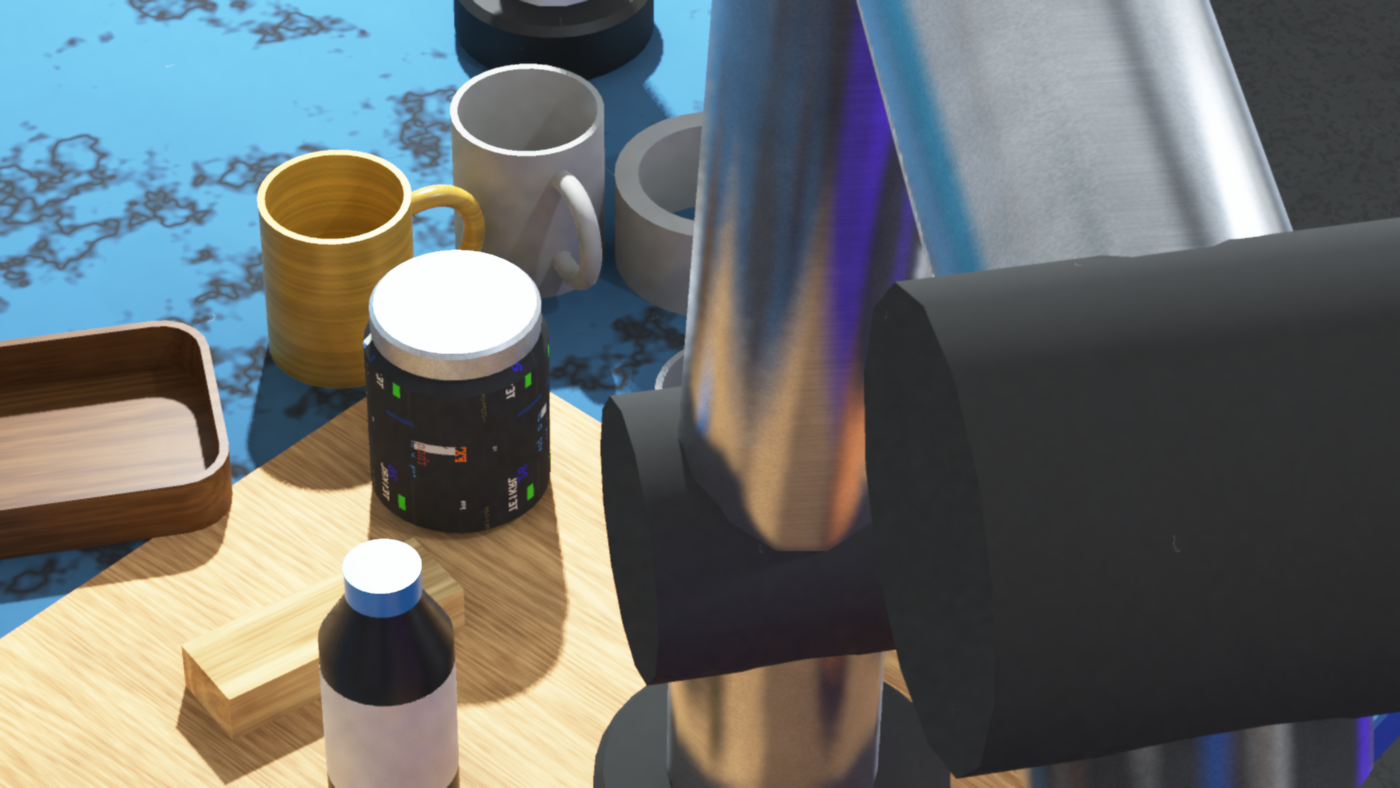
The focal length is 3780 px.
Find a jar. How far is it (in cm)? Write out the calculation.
Pixel: (458, 392)
Edge pixels: (453, 251), (461, 532)
Apparent size = √((461 - 453)² + (532 - 251)²) = 281 px
Physical size ≈ 12.1 cm
Depth = focal length · physical size / apparent size = 3780 · 12.1 / 281 = 162.8 cm
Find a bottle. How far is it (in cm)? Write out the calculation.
Pixel: (388, 676)
Edge pixels: (319, 667), (455, 662)
Apparent size = √((455 - 319)² + (667 - 662)²) = 136 px
Physical size ≈ 5.3 cm
Depth = focal length · physical size / apparent size = 3780 · 5.3 / 136 = 147.3 cm
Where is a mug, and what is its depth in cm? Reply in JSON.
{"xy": [338, 255], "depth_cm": 166.8}
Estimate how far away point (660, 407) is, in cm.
137.2
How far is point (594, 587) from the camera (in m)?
1.620
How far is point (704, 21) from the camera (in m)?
1.943
